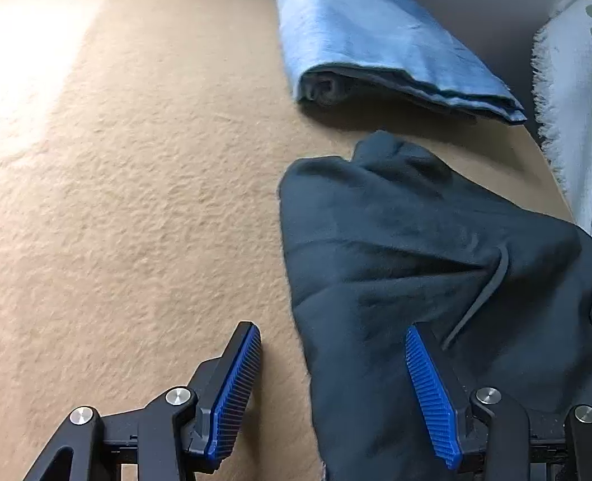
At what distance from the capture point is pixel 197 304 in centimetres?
11.8

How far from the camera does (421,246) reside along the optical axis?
13.7cm

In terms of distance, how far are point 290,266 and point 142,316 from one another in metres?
0.061

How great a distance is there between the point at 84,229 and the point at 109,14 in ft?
0.515

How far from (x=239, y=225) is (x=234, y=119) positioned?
0.198 feet

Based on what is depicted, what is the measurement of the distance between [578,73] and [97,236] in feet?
1.832

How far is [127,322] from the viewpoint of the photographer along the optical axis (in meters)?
0.104

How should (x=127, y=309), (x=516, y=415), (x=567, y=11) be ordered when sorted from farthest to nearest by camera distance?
(x=567, y=11) → (x=127, y=309) → (x=516, y=415)

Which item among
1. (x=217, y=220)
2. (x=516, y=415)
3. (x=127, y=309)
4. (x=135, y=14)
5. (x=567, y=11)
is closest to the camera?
(x=516, y=415)

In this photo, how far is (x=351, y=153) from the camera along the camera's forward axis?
0.189m

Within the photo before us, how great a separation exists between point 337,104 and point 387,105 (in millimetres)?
49

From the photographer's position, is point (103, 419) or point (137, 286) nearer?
point (103, 419)

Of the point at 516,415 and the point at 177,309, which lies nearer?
the point at 516,415

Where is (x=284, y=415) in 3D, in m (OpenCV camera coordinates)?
(-0.005, 0.063, 0.112)

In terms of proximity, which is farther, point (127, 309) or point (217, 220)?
point (217, 220)

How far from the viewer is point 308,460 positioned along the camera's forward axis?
4.20 inches

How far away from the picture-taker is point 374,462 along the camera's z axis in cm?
9.8

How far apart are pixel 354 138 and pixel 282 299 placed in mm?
113

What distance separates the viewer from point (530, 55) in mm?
364

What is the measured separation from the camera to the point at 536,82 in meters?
0.369

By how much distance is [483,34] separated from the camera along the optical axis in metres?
0.345

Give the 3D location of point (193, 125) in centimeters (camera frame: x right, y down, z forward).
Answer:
(-5.0, -5.4, 15.2)

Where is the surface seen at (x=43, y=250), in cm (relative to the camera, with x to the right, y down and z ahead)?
(-9.2, 0.4, 10.0)
